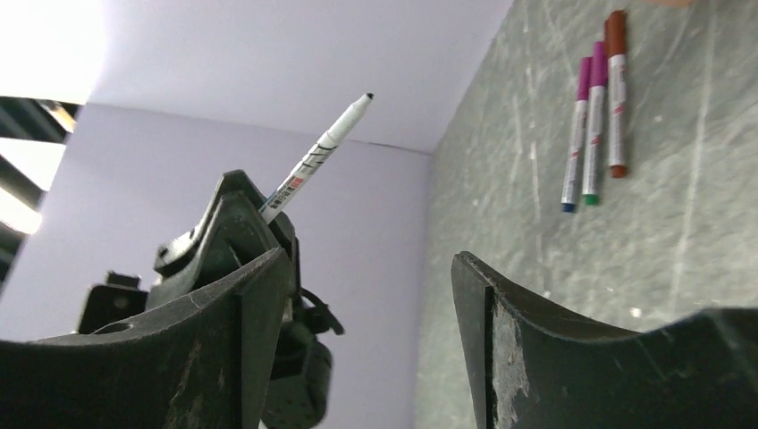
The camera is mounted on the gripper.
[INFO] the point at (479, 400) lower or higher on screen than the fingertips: Lower.
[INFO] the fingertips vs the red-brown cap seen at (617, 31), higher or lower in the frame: Lower.
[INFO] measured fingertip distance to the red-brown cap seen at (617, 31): 297 millimetres.
